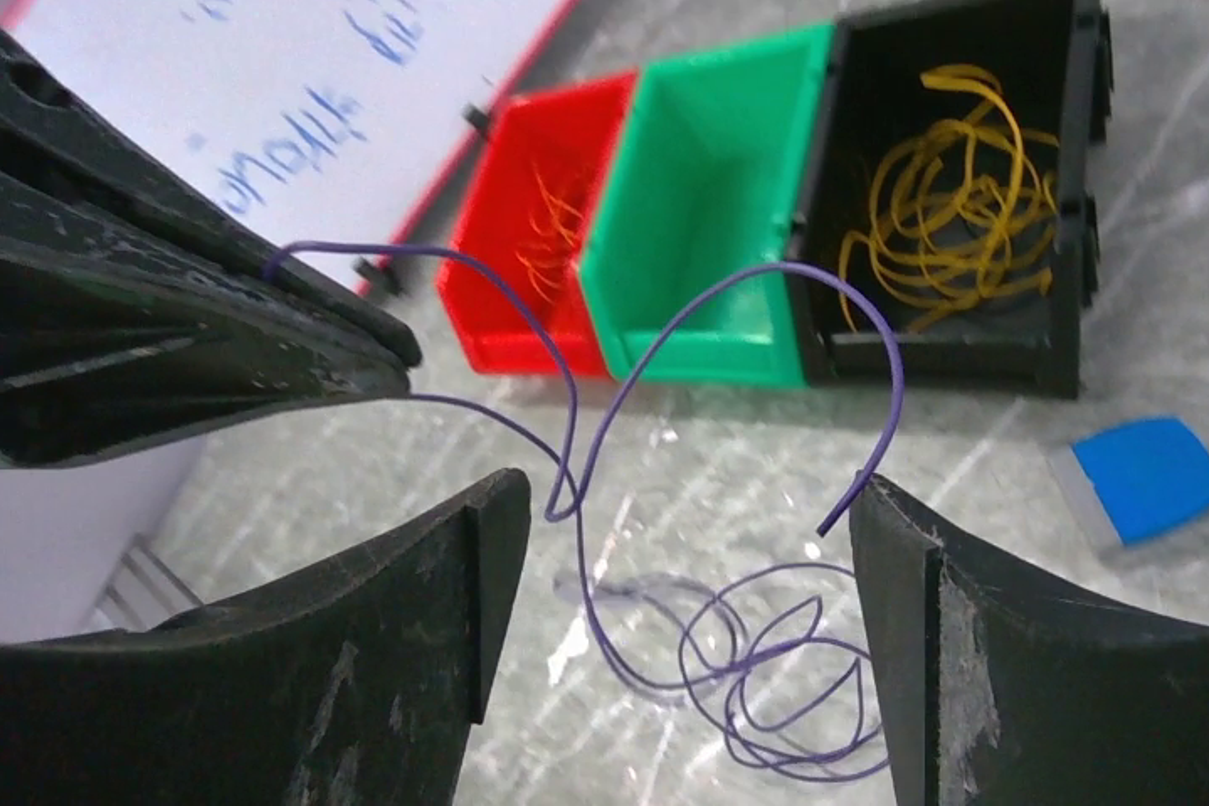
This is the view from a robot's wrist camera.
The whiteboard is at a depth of 563 millimeters.
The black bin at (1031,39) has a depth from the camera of 339 millimeters.
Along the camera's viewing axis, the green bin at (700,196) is 465 millimeters out.
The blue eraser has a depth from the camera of 277 millimeters.
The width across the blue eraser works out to 53 millimeters.
